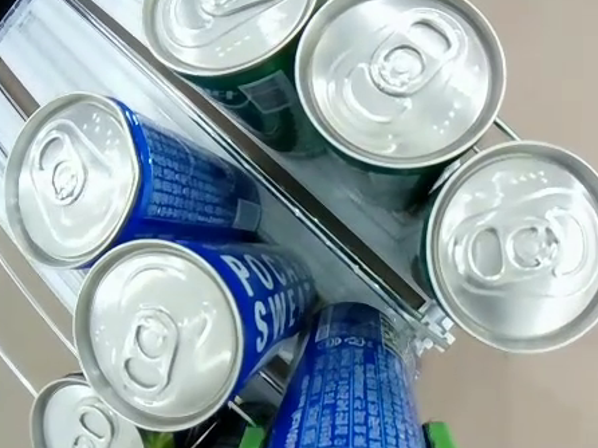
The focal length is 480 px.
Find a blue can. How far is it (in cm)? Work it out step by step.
Position in the image: (181, 319)
Endpoints: (189, 427), (197, 243)
Size in pixels = √((197 - 189)² + (427 - 243)²) = 184 px
True size ≈ 4.9 cm
Depth = focal length × true size / size in pixels = 480 × 4.9 / 184 = 12.8 cm
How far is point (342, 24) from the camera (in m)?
0.108
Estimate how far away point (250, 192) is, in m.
0.231
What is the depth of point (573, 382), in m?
0.257
